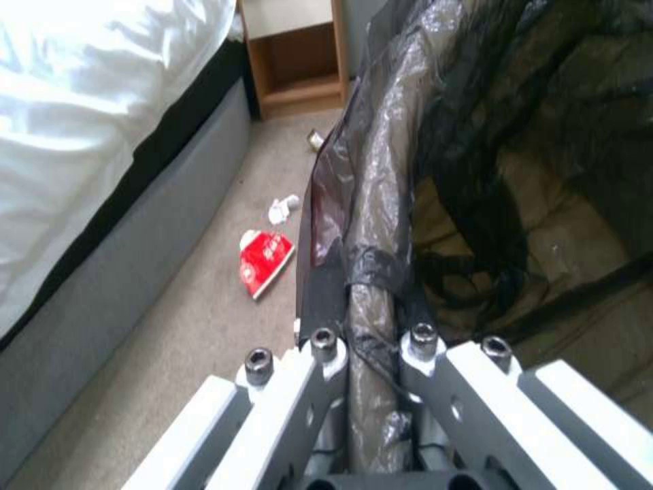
Checking point (x=195, y=30) against point (x=33, y=448), the farther from the camera turns out to be point (x=195, y=30).
With point (x=48, y=88) set to zero depth, point (x=164, y=405) sits at 117 millimetres.
The depth of point (x=339, y=26) is 1453 millimetres.
Point (x=202, y=228) lies at roughly 993 millimetres from the camera.
The distance from the camera to point (x=113, y=241) comes out to 684 millimetres.
